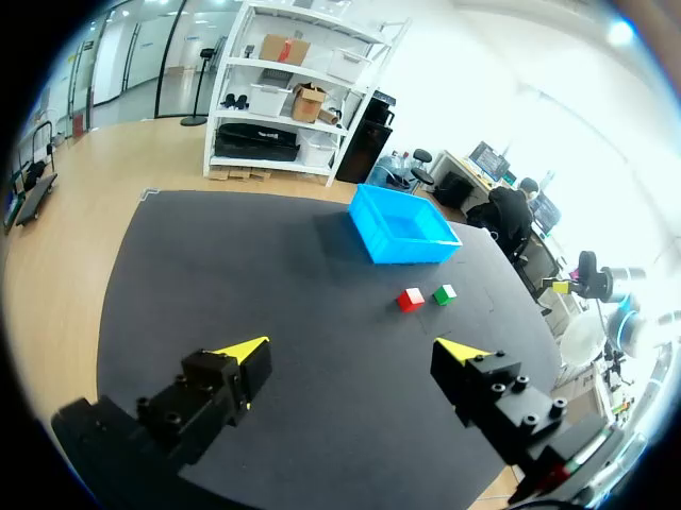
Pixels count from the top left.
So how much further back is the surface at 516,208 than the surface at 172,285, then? About 52.8 inches.
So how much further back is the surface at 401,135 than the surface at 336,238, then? About 68.5 inches.
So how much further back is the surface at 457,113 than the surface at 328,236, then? About 65.5 inches.
